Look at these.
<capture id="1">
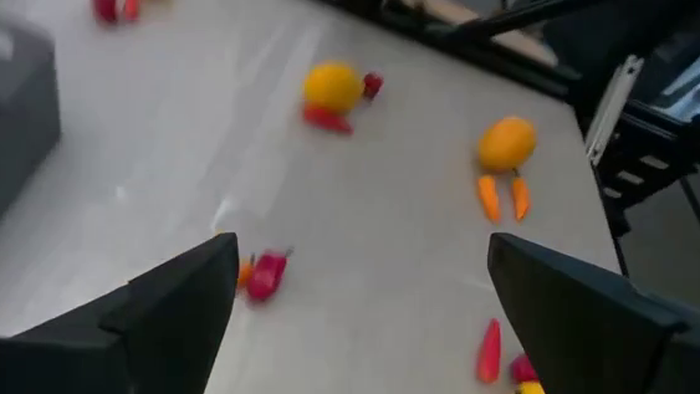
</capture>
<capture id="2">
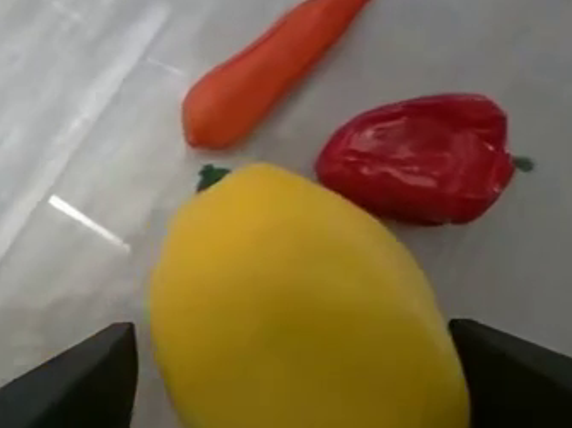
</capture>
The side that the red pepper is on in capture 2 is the right.
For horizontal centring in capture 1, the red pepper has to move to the left.
